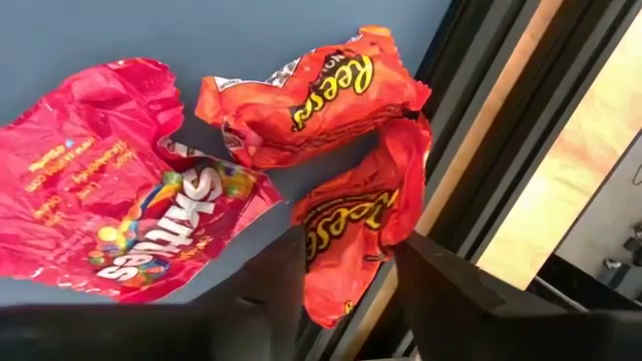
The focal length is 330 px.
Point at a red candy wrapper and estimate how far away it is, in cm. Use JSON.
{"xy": [121, 220], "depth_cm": 8.3}
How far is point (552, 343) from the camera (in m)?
0.044
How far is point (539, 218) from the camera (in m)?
0.185
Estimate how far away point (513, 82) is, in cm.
13.1
